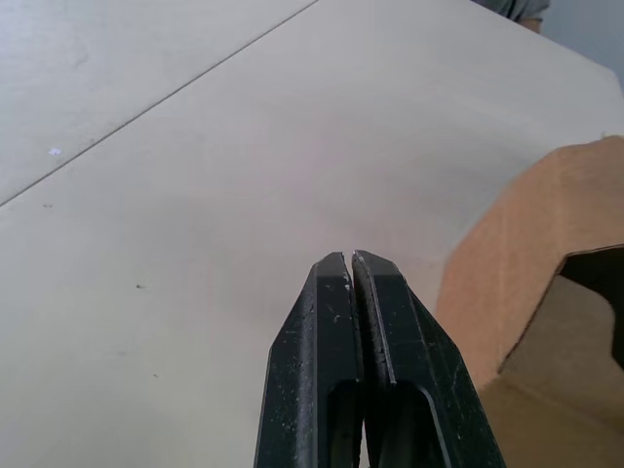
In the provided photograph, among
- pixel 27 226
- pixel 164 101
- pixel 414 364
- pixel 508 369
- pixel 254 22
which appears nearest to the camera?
pixel 414 364

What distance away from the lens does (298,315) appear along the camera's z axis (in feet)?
0.233

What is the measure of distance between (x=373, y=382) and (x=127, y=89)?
23.1cm

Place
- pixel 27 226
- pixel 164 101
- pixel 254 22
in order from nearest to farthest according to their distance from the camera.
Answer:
pixel 27 226
pixel 164 101
pixel 254 22

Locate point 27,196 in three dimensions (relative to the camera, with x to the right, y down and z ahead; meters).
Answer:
(-0.123, -0.015, 0.167)

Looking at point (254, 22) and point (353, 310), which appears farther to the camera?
point (254, 22)

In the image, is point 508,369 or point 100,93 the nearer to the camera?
point 508,369

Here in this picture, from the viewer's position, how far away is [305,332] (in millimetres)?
66

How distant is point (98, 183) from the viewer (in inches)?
7.15

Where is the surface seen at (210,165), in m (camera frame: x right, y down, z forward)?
(-0.053, -0.035, 0.205)

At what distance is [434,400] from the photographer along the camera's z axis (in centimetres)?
5.6

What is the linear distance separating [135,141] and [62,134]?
3.4 cm

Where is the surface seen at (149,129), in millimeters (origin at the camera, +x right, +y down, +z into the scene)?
(-88, -56, 212)

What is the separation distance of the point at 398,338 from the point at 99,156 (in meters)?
0.184

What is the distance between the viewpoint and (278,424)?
0.180 feet

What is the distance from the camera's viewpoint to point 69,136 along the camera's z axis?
0.632 ft

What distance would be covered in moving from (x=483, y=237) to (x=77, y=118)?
21.4 cm

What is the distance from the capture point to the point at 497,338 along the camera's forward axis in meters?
0.109

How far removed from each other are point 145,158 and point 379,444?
182 millimetres

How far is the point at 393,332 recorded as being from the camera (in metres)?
0.064

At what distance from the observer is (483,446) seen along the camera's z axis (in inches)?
2.08

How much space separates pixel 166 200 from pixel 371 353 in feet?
0.492

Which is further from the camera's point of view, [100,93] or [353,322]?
[100,93]
